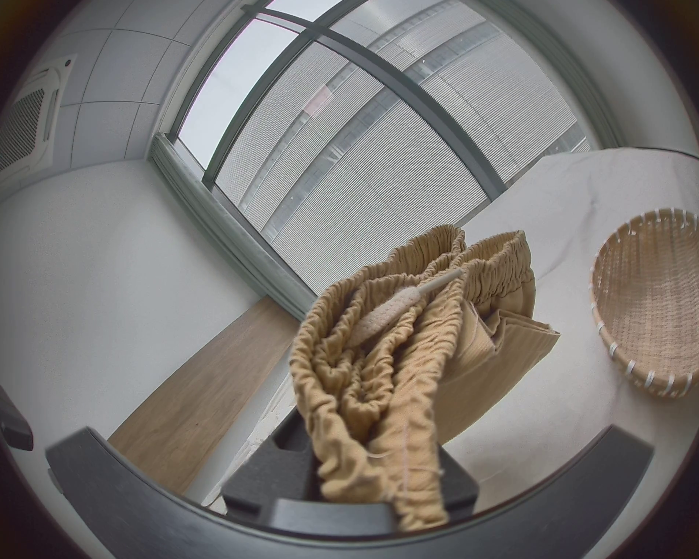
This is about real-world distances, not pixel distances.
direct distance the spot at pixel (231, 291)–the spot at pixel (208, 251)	387 mm
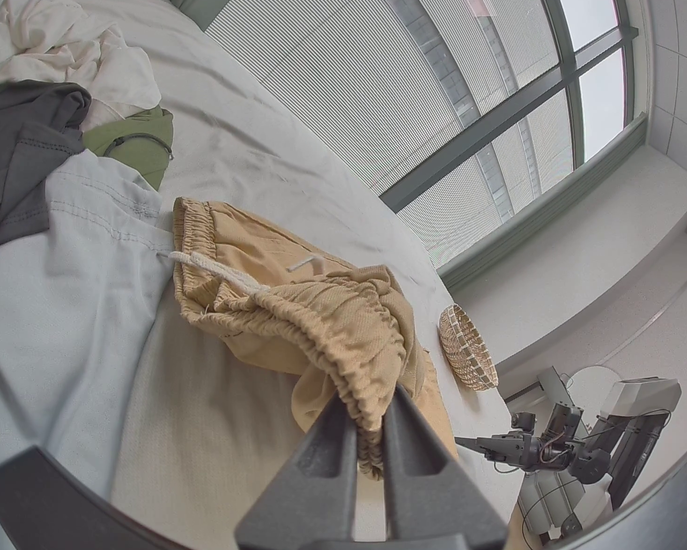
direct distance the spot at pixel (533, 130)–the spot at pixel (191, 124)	1868 mm
